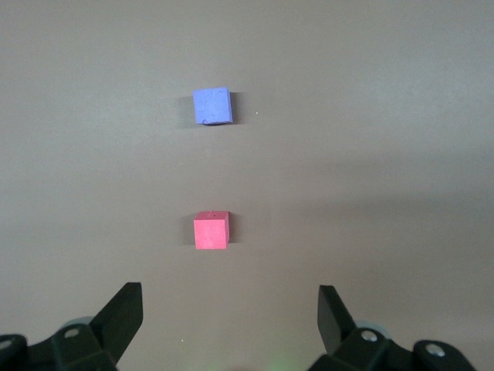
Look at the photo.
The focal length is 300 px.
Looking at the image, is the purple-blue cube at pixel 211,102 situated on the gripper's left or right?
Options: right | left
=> left
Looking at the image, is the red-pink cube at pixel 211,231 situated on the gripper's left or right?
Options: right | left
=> left
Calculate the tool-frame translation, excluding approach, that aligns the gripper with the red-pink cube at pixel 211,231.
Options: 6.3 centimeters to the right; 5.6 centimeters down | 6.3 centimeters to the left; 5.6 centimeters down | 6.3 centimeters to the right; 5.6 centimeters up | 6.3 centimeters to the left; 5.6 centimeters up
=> 6.3 centimeters to the left; 5.6 centimeters down
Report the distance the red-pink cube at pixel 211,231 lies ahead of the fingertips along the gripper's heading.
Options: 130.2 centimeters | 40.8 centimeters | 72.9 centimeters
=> 40.8 centimeters
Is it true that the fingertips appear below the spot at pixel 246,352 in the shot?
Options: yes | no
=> no
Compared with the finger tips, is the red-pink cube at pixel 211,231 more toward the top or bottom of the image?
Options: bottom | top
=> top
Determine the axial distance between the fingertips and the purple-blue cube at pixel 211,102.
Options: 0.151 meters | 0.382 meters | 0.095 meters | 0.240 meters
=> 0.382 meters
